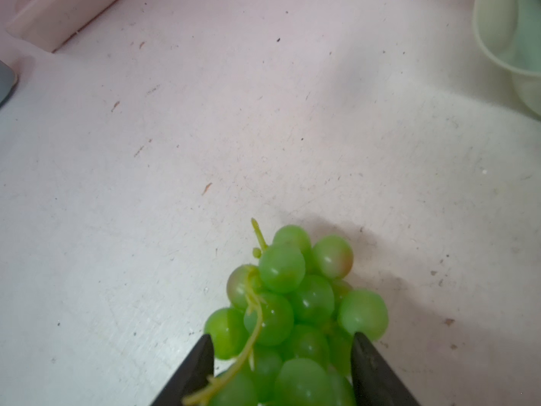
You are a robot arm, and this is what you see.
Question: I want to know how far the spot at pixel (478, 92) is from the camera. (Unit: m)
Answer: 0.145 metres

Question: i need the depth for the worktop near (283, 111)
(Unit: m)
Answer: 0.175 metres

